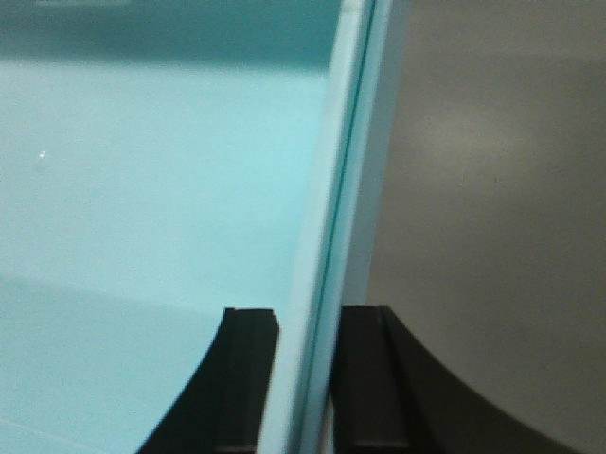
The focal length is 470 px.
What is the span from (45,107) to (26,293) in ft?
0.296

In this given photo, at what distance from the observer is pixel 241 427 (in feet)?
0.245

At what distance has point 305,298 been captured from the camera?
10.8cm

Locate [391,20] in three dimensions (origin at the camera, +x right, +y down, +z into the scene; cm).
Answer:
(2.6, -5.7, 14.0)

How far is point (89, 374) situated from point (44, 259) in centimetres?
5.7

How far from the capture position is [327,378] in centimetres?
8.0

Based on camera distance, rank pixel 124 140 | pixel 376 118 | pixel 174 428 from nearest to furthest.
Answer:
pixel 174 428 → pixel 376 118 → pixel 124 140

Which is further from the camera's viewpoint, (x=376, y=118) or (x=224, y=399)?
(x=376, y=118)

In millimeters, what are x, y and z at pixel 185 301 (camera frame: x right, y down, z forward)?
(-47, 36, 187)

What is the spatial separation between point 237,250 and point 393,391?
10.7 centimetres

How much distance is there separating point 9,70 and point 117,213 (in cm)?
10.9

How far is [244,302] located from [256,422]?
0.362ft

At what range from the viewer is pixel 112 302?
0.193 metres

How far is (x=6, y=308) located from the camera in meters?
0.209

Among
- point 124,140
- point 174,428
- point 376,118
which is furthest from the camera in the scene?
point 124,140

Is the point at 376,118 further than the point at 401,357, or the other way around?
the point at 376,118

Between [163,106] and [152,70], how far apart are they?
0.021 metres

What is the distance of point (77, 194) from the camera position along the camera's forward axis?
0.213 m

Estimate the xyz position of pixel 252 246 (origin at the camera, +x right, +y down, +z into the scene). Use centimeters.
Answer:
(-2.0, 1.4, 18.0)

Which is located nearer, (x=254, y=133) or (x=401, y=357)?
(x=401, y=357)

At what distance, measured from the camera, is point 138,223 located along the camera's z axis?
0.621 ft

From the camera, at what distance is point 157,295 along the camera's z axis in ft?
0.612

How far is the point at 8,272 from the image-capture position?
214mm
